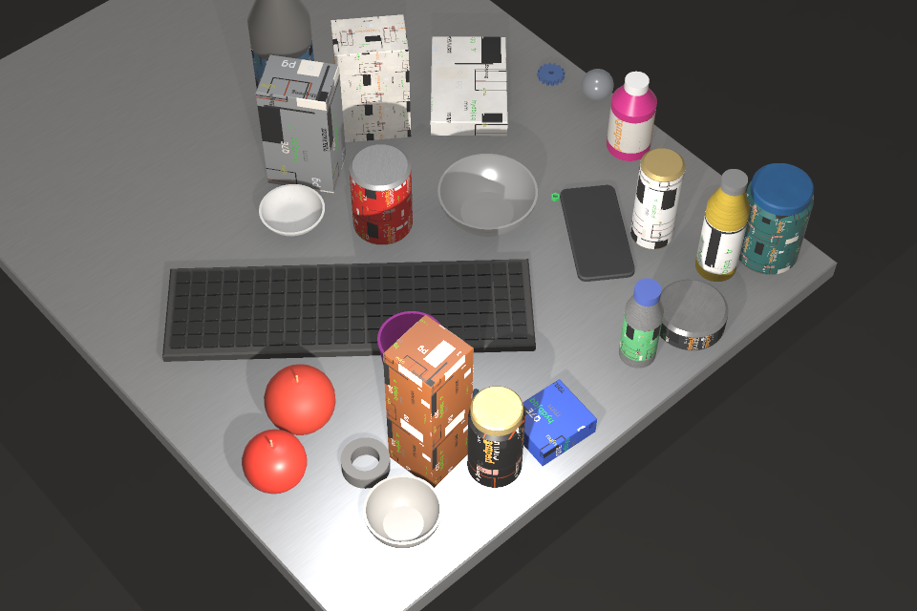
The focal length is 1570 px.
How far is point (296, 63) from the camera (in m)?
1.893
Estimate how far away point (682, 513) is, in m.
2.727
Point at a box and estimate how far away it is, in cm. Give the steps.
Pixel: (373, 76)
Edge pixels: (340, 81), (408, 75)
Span in the image = sqrt((408 - 340)^2 + (81 - 75)^2) = 68 px
Actual span: about 8.5 cm
Depth = focal length * actual span / span in the image = 1570 * 8.5 / 68 = 196.2 cm
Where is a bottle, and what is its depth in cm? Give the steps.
Pixel: (631, 118)
Edge pixels: (609, 113), (653, 118)
Span in the image = sqrt((653 - 609)^2 + (118 - 113)^2) = 44 px
Actual span: about 5.5 cm
Depth = focal length * actual span / span in the image = 1570 * 5.5 / 44 = 196.2 cm
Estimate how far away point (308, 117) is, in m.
1.881
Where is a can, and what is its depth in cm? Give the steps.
Pixel: (693, 315)
Edge pixels: (664, 315), (727, 315)
Span in the image = 727 - 664 = 63 px
Actual span: about 7.4 cm
Depth = focal length * actual span / span in the image = 1570 * 7.4 / 63 = 184.4 cm
